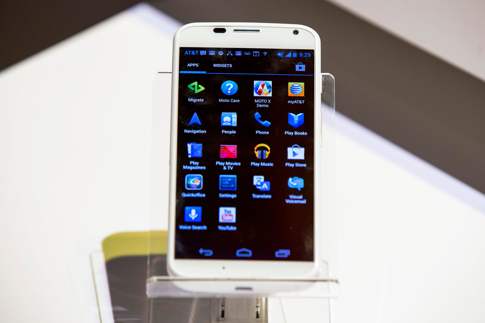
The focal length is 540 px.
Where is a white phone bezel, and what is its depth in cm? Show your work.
Position in the image: (244, 40)
Edge pixels: (238, 276), (248, 23)
Span in the image = √((248 − 238)² + (276 − 23)²) = 253 px
Physical span ≈ 11.4 cm
Distance from the camera = focal length × physical span ÷ span in the image = 540 × 11.4 ÷ 253 = 24.3 cm
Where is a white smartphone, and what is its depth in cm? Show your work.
Position in the image: (245, 150)
Edge pixels: (241, 276), (247, 24)
Span in the image = √((247 − 241)² + (276 − 24)²) = 252 px
Physical span ≈ 11.2 cm
Distance from the camera = focal length × physical span ÷ span in the image = 540 × 11.2 ÷ 252 = 24.0 cm
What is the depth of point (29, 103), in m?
0.29
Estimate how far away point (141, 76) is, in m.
0.29
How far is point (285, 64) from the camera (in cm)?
24.5
